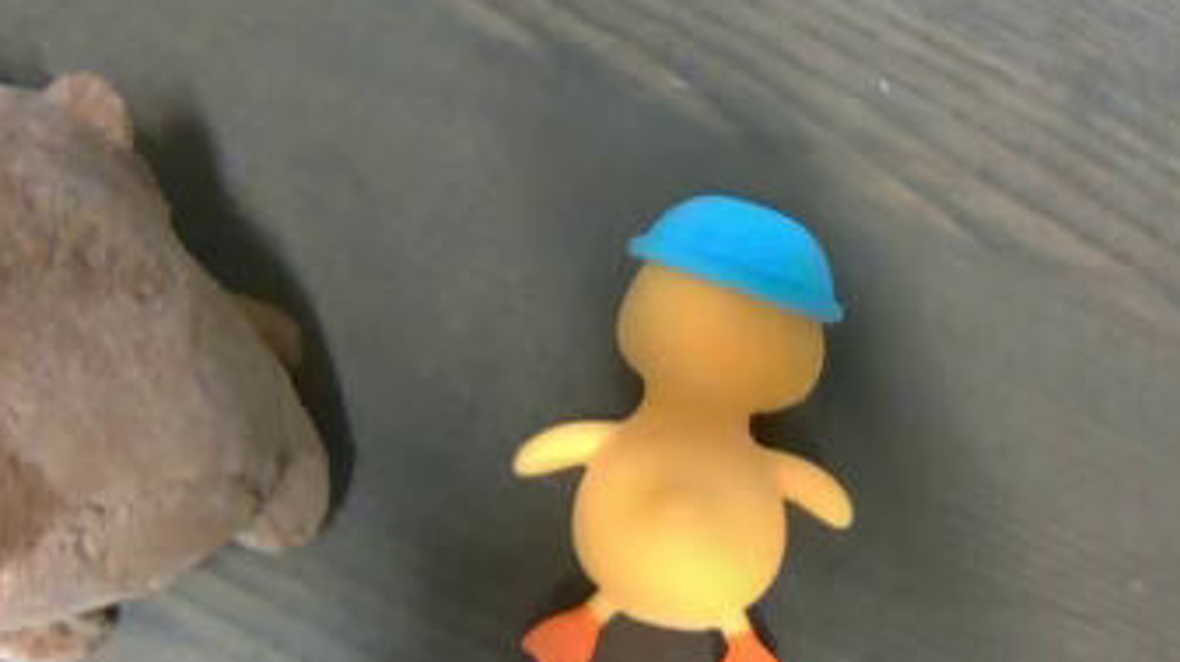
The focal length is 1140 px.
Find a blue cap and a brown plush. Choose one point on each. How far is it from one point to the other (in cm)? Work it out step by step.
Blue cap: pixel (726, 239), depth ≈ 26.3 cm
Brown plush: pixel (57, 436), depth ≈ 19.5 cm
Offset across the image ≈ 12.4 cm
Depth offset = 26.3 − 19.5 = 6.8 cm
Straight-line distance = √(offset across the image² + depth offset²) = √(12.4² + 6.8²) = 14.1 cm
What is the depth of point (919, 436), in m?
0.31
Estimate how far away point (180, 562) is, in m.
0.22
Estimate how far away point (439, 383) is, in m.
0.29
